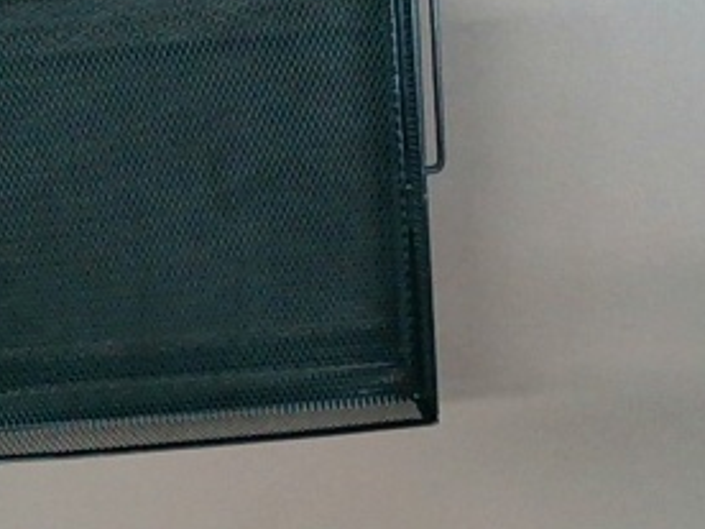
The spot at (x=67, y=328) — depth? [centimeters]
The spot at (x=67, y=328) sits about 55.4 centimeters away.
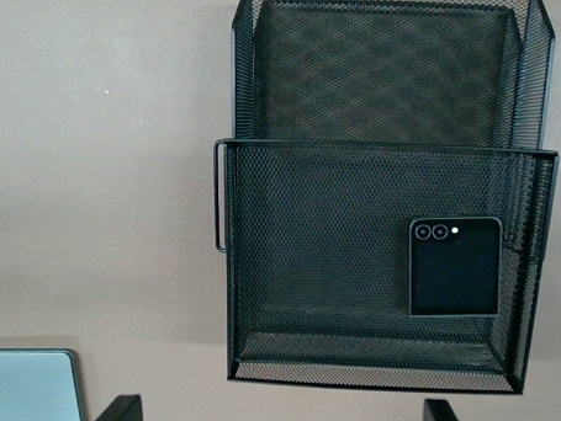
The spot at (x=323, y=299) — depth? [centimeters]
The spot at (x=323, y=299) sits about 52.5 centimeters away.
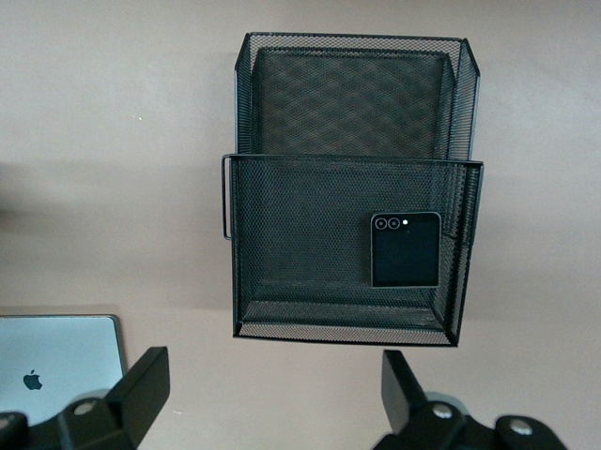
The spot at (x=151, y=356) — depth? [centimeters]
The spot at (x=151, y=356) sits about 13.8 centimeters away.
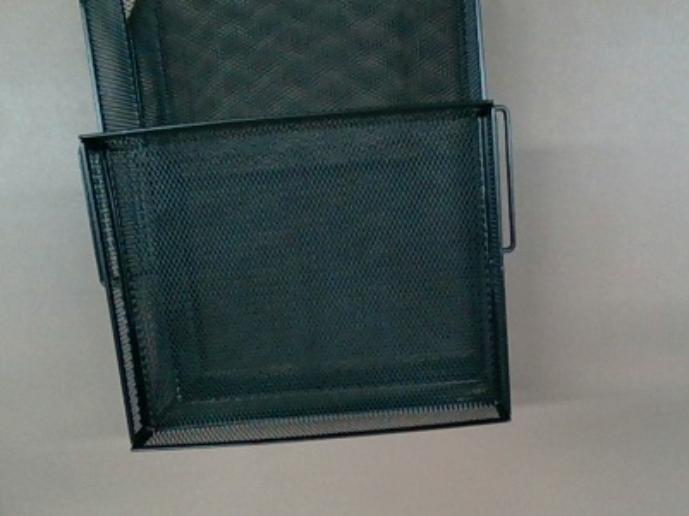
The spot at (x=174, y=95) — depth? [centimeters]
The spot at (x=174, y=95) sits about 56.1 centimeters away.
